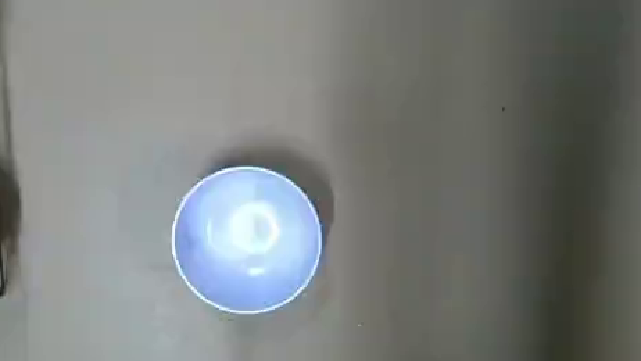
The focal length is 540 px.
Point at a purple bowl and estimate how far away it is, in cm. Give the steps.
Pixel: (246, 240)
Edges: (171, 240), (322, 240)
Size in pixels = 322 - 171 = 151 px
True size ≈ 13.8 cm
Distance = focal length * true size / size in pixels = 540 * 13.8 / 151 = 49.4 cm
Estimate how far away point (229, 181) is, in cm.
50.7
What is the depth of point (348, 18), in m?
0.51
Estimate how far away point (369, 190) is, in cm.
53.0
